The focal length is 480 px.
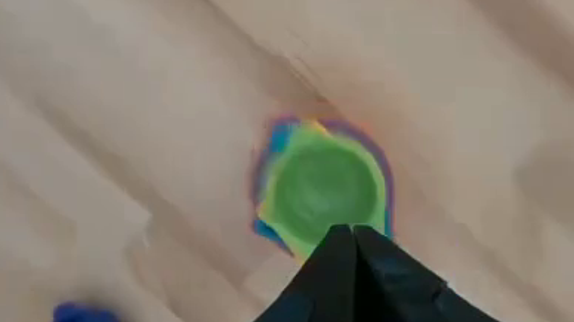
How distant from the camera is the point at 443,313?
0.065 metres

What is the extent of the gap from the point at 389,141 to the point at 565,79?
0.121 meters

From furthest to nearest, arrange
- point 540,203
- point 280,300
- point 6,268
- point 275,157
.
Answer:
point 6,268 > point 540,203 > point 275,157 > point 280,300

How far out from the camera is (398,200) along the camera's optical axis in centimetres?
32.4

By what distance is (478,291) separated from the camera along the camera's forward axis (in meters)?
0.327

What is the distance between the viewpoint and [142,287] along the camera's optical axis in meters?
0.349

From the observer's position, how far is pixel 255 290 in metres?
0.341

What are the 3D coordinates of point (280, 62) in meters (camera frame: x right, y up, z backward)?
(-0.004, 0.065, -0.320)

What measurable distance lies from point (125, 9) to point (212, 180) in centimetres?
12.9

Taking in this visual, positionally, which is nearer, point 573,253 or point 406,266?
point 406,266

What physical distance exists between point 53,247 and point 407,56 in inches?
11.08

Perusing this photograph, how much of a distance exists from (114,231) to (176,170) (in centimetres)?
6.4

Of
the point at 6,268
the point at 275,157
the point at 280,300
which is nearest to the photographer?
the point at 280,300

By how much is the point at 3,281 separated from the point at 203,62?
219mm

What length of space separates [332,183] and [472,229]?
0.405 ft

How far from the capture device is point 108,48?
0.330 meters

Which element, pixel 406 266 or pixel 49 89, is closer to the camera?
pixel 406 266

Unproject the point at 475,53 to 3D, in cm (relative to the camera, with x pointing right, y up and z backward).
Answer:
(12.3, 7.0, -30.7)

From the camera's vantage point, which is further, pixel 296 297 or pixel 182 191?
pixel 182 191

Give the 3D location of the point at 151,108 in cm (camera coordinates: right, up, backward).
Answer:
(-9.2, 3.6, -33.2)

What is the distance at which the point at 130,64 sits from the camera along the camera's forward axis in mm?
330

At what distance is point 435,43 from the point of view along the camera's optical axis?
309 millimetres

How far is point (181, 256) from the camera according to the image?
0.343 m
